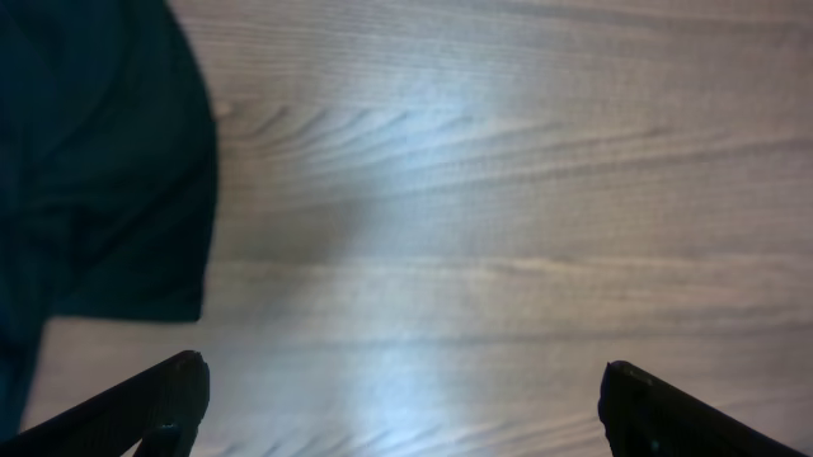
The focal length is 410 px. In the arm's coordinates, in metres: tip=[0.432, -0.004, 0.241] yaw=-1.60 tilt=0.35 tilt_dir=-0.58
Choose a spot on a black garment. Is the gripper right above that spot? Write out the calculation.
Black garment: pixel (108, 154)
Spot straight below the gripper: (349, 223)
Offset right in the image ≈ -0.168 m
Offset up in the image ≈ 0.053 m
Image right, in the arm's axes = (cos(yaw), sin(yaw)) = (cos(-1.60), sin(-1.60)) = (-0.029, -1.000)
Image up, in the arm's axes = (-sin(yaw), cos(yaw)) = (1.000, -0.029)
Move = offset right × image right + offset up × image up = -0.168 × (-0.029, -1.000) + 0.053 × (1.000, -0.029) = (0.058, 0.166) m
New position = tip + move = (0.432, -0.004) + (0.058, 0.166) = (0.490, 0.162) m
Distance to move = √(0.058² + 0.166²) = 0.176 m
Lined up (within 0.02 m)? 0.176 ≥ 0.02, so no
